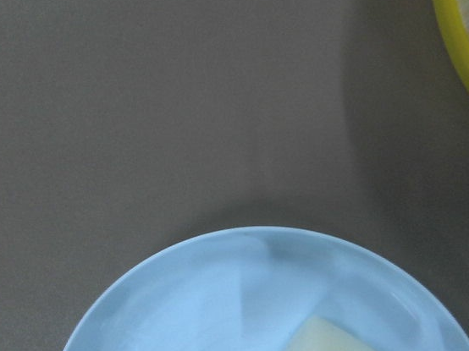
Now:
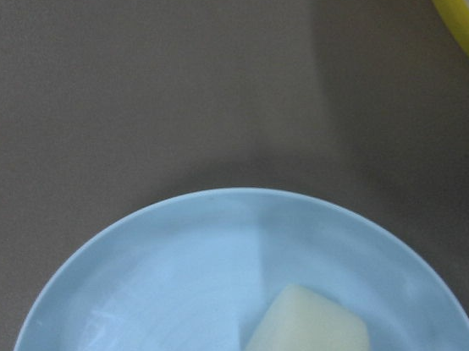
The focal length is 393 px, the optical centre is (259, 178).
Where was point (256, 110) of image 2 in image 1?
[286, 153]
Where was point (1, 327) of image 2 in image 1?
[42, 341]
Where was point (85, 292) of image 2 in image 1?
[123, 313]
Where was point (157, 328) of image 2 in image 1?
[186, 350]
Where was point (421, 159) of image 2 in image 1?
[437, 205]
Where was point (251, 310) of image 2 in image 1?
[274, 338]
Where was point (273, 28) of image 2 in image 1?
[305, 80]
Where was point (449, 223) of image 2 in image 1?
[463, 266]
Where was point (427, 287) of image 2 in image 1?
[440, 327]
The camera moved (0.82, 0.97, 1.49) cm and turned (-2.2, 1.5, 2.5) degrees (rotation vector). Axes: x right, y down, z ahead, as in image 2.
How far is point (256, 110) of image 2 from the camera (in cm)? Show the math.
In image 1: (286, 153)
Lens distortion: small
Without the rotation = (286, 153) rotated by (2.2, -1.5, -2.5) degrees = (274, 137)
Parallax in y = 137 - 110 = 27 px
Pixels from centre = 137 - 178 = -41 px
Depth = (focal length · move down - pixels from centre · move ahead) / parallax = (393 · 0.97 - (-41) · 1.49) / 27 = (381.21 - (-61.09)) / 27 = 442.3 / 27 = 16.4 cm
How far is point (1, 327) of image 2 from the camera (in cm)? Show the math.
In image 1: (42, 341)
Lens distortion: small
Without the rotation = (42, 341) rotated by (2.2, -1.5, -2.5) degrees = (39, 335)
Parallax in x = 39 - 1 = 38 px
Pixels from centre = 39 - 259 = -220 px
Depth = (focal length · move right - pixels from centre · move ahead) / parallax = (393 · 0.82 - (-220) · 1.49) / 38 = (322.26 - (-327.8)) / 38 = 650.06 / 38 = 17.1 cm
